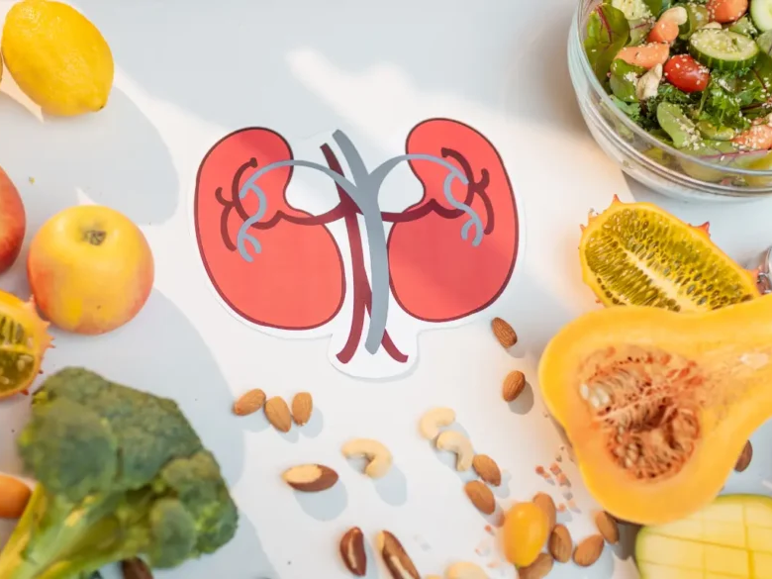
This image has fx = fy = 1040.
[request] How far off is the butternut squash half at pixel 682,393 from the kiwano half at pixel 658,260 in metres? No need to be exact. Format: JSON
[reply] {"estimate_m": 0.08}
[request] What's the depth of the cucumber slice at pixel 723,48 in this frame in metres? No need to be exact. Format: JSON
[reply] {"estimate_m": 0.61}
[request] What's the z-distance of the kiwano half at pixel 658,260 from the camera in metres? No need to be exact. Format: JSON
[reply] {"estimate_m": 0.58}
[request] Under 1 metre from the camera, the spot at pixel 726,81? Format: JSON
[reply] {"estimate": true}
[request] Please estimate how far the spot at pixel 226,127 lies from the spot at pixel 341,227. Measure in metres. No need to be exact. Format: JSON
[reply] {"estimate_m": 0.09}
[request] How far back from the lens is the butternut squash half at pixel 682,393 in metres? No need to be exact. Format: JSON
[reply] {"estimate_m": 0.54}
